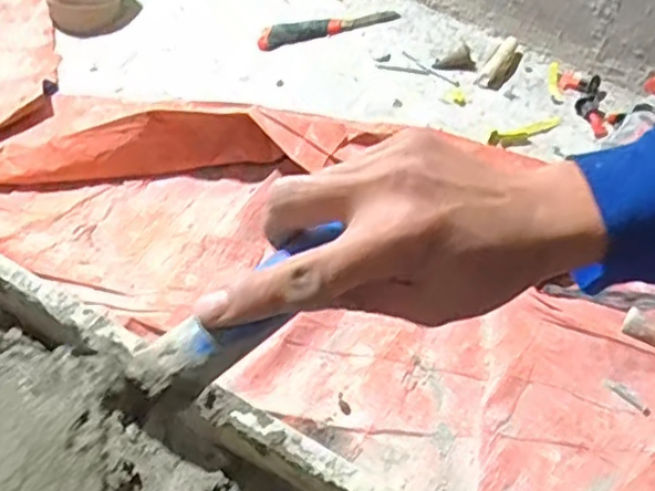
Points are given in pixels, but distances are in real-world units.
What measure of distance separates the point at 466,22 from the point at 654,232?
0.84m

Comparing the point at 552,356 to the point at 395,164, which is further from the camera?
the point at 552,356

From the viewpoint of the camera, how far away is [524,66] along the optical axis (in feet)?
3.40

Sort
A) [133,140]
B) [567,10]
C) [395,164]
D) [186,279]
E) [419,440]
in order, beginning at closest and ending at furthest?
[395,164] < [419,440] < [186,279] < [133,140] < [567,10]

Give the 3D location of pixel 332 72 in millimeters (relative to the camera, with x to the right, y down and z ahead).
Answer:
(7, -247, 1037)

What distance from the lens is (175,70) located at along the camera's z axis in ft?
3.44

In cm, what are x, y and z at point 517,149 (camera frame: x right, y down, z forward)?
(24.3, -12.2, 93.1)

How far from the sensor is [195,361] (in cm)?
28.0

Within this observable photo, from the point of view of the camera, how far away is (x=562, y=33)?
1.00m

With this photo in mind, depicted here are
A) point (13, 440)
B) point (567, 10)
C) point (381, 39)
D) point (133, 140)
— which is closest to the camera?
point (13, 440)

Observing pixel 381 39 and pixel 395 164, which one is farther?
pixel 381 39

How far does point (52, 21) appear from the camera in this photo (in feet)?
3.58

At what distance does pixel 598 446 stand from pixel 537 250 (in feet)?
1.42

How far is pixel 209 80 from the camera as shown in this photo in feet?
3.38

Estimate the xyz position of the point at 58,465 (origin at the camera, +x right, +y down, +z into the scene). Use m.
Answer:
(-0.087, 0.071, 0.235)

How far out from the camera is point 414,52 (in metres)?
1.06

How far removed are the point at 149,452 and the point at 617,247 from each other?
0.47 m

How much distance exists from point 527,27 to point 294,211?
0.84 metres

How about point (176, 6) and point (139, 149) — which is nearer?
point (139, 149)

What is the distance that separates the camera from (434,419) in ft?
2.27

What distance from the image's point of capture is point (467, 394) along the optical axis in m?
0.70

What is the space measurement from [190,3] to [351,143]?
0.45 meters

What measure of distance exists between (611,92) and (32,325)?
0.77 meters
